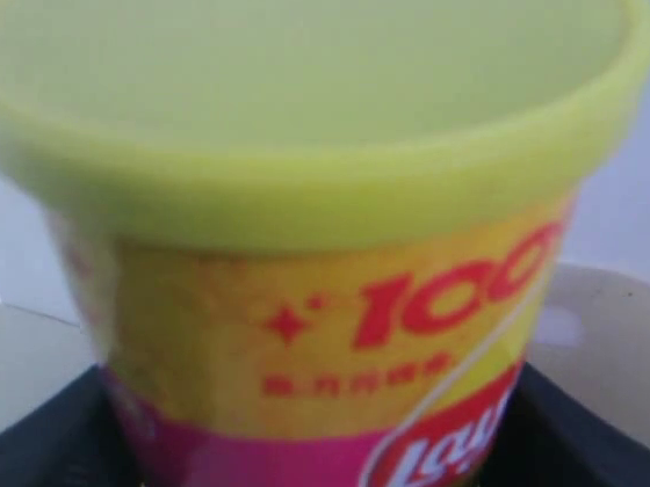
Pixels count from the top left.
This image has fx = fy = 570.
Q: i need the depth for the point at (22, 254)
No need to be exact.
A: About 62 centimetres.
Q: Please determine how far apart the point at (53, 414) and the point at (616, 240) are. No need to be exact.
A: About 28 centimetres.
Q: Find the distance between the point at (542, 334) and the point at (575, 445). No need to be exact.
A: About 24 centimetres.
Q: What distance separates the point at (53, 414) from the camera? No need to be exact.
A: About 8 centimetres.
Q: Distance from the point at (80, 433) to the point at (6, 312)? No need to be exact.
A: About 71 centimetres.
Q: So which is further, the point at (80, 433) or the point at (542, 334)?
A: The point at (542, 334).
Q: Estimate the distance from the camera to the point at (575, 445). No need to be exact.
A: About 7 centimetres.
